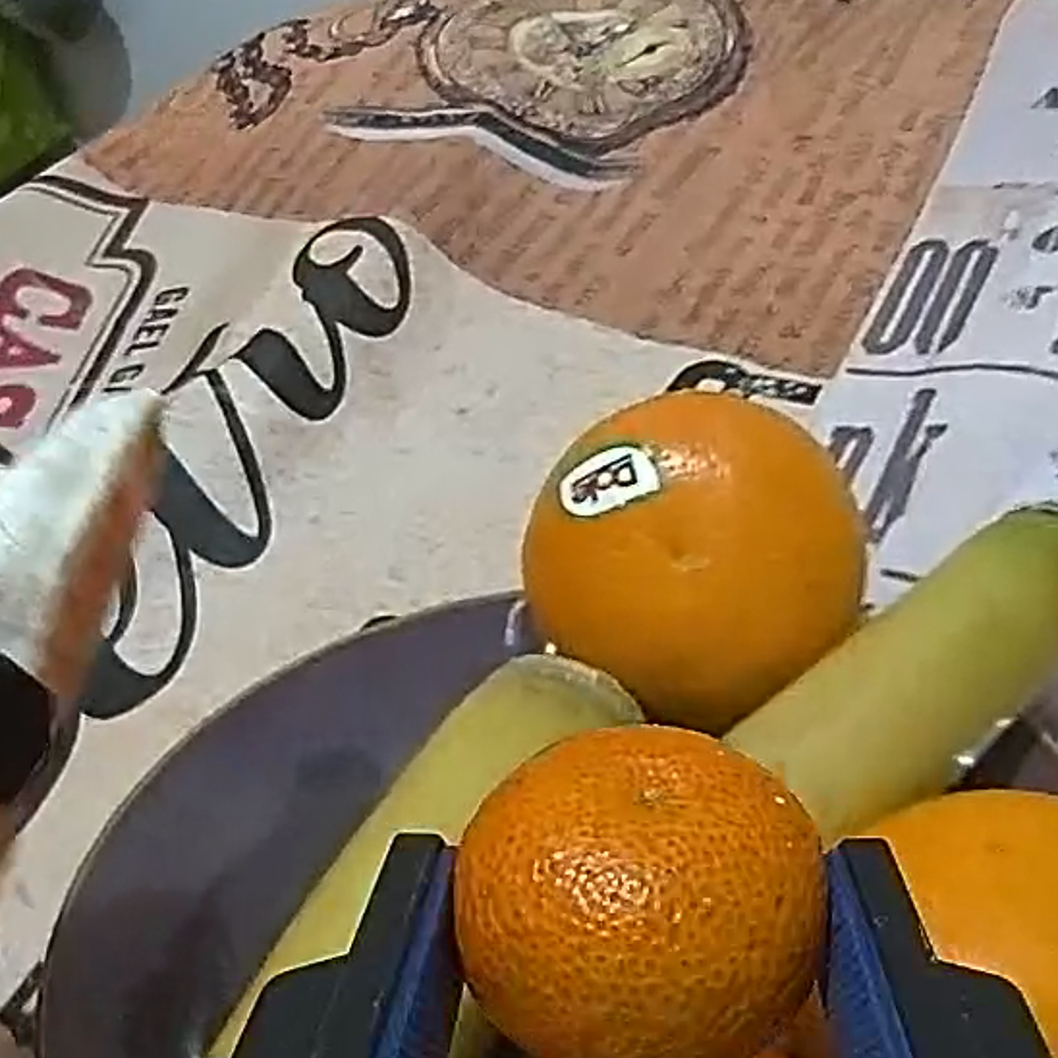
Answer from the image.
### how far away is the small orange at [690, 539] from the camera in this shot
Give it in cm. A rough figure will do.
Looks like 21cm.

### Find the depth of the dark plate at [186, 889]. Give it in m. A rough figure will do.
0.21m.

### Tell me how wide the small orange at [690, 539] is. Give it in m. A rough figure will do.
Somewhere near 0.06m.

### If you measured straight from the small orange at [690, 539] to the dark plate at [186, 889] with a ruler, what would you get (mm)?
Close to 114mm.

